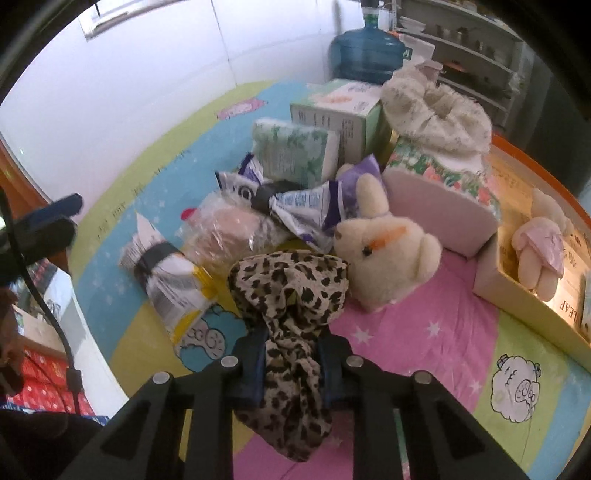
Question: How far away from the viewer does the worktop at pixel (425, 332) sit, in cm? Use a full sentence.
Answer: In this image, the depth of the worktop at pixel (425, 332) is roughly 11.9 cm.

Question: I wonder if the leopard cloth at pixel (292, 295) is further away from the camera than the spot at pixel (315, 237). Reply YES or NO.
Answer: NO

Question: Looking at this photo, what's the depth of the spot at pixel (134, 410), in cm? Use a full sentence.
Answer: From the lens, the spot at pixel (134, 410) is about 4.6 cm away.

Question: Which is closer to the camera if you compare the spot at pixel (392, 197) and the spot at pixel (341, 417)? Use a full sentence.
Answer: Between the spot at pixel (392, 197) and the spot at pixel (341, 417), the one that comes first in depth is the spot at pixel (341, 417).

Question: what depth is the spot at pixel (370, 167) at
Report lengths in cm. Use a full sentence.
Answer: The spot at pixel (370, 167) is at a depth of 12.5 cm.

